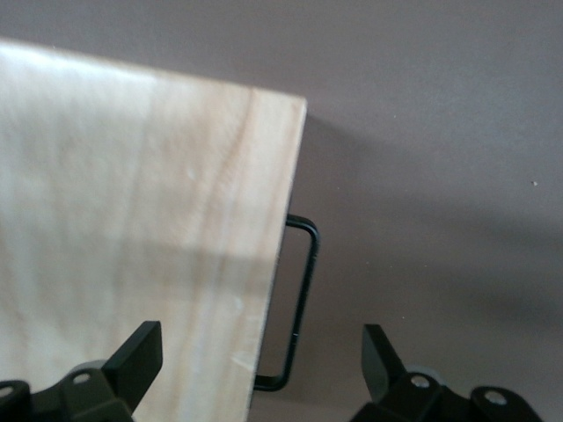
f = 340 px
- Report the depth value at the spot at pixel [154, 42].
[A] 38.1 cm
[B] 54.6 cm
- A
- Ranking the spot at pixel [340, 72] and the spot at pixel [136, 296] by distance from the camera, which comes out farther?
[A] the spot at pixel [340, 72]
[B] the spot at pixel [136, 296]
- A
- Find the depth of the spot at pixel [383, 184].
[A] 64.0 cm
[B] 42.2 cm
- B
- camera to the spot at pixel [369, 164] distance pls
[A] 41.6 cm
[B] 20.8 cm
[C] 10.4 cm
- A
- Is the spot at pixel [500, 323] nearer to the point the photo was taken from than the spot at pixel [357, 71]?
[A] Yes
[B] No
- B
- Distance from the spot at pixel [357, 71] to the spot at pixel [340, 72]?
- 1.9 cm
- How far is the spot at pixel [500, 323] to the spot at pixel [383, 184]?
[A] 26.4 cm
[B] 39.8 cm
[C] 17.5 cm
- A
